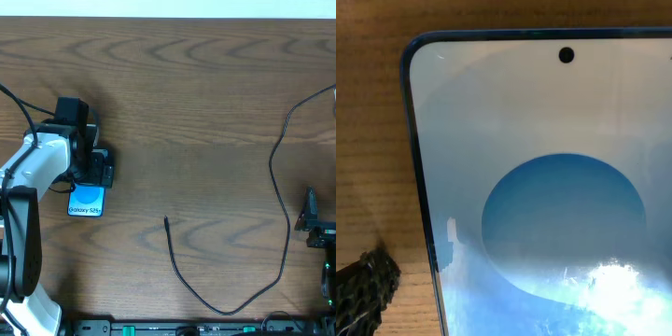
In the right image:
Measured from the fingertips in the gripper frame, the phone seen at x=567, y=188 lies 0.3 inches right, 1.3 inches up and 0.2 inches back.
